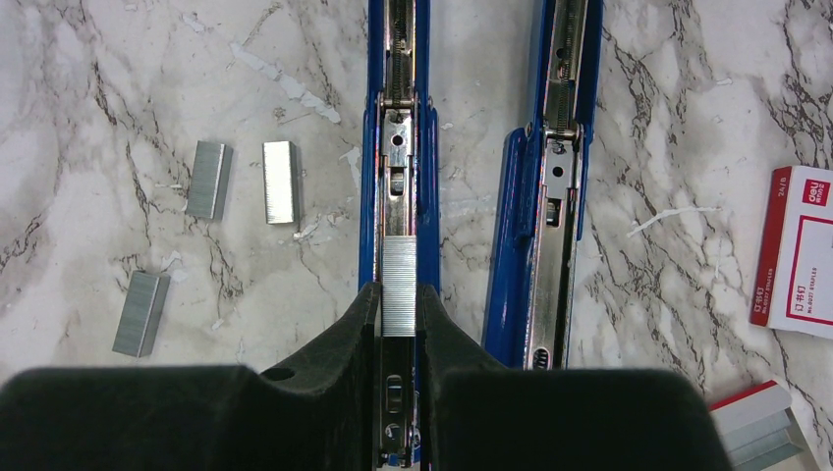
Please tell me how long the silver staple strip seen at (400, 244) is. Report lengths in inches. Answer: Roughly 1.3 in
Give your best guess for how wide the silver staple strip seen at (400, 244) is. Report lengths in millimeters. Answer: Roughly 11 mm
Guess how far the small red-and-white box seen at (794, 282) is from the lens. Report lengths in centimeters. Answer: Roughly 17.2 cm
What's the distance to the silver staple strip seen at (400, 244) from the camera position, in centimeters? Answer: Roughly 14.9 cm
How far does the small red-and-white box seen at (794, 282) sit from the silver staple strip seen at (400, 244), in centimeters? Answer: Roughly 16.3 cm
